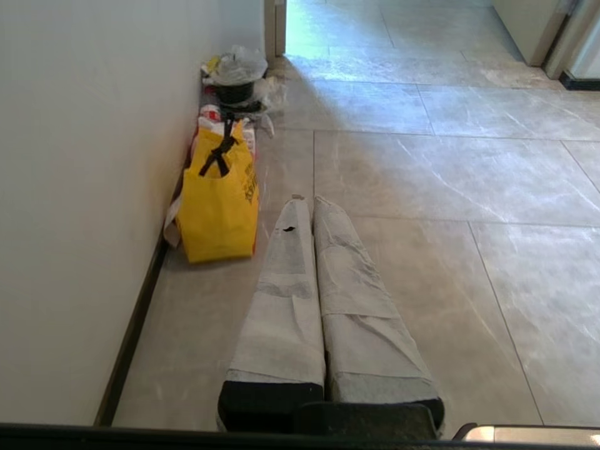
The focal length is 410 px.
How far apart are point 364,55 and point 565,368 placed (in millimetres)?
1512

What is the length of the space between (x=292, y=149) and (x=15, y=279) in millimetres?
979

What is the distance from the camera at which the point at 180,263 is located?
38.37 inches

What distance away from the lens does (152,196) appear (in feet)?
3.023

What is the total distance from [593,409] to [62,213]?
981 millimetres

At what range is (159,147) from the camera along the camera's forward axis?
3.125ft

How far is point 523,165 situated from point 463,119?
11.44 inches

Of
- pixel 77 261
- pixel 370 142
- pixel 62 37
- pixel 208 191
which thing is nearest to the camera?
pixel 62 37

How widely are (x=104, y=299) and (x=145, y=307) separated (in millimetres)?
187

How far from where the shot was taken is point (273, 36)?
67.24 inches

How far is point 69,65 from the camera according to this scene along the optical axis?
561 millimetres

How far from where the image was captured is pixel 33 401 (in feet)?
1.629

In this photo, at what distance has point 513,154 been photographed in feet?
4.476

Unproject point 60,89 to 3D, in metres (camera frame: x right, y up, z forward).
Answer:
(-0.330, 0.187, 0.539)

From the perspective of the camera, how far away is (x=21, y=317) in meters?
0.472

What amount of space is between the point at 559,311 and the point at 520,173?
510 mm

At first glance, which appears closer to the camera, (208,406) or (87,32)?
(87,32)

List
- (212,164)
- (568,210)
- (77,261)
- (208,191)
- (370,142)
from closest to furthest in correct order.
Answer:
(77,261) < (208,191) < (212,164) < (568,210) < (370,142)

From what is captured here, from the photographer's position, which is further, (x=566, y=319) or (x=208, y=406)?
(x=566, y=319)

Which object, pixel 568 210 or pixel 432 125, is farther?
pixel 432 125

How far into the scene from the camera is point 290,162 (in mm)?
1282

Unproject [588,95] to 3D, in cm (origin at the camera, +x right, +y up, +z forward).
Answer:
(113.9, 51.1, 169.1)

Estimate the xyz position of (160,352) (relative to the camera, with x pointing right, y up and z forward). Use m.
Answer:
(-0.286, -0.261, 0.807)
